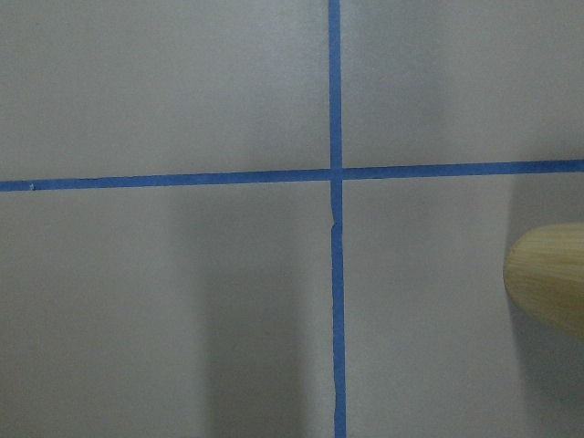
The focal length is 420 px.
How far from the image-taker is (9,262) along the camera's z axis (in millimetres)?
388

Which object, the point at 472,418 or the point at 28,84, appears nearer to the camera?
the point at 472,418

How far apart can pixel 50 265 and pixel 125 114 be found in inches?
6.04

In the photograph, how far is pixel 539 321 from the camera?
33.0 centimetres

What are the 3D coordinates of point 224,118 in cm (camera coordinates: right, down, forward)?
(-6.1, -8.7, 37.0)

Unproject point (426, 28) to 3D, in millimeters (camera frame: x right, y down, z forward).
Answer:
(112, -158, 353)

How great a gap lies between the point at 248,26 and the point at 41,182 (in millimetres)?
236

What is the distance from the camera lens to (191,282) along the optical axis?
0.37 m

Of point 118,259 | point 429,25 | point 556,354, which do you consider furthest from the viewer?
point 118,259

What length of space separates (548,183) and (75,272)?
1.344ft

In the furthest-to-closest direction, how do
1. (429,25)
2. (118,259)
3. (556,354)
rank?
(118,259) → (429,25) → (556,354)

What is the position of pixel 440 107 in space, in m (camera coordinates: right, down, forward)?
(0.122, -0.091, 0.349)

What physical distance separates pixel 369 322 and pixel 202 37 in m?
0.29

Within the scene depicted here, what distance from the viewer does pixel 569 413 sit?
0.33 meters

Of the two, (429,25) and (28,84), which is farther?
(28,84)

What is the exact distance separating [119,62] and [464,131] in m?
0.31

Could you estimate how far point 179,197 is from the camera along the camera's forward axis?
1.220 feet

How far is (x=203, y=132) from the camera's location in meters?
0.37

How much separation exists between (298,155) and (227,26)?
132 millimetres

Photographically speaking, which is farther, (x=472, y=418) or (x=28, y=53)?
(x=28, y=53)

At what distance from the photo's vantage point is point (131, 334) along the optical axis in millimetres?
371

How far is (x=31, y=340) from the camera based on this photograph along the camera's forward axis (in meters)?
0.38

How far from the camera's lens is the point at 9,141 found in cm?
39.3
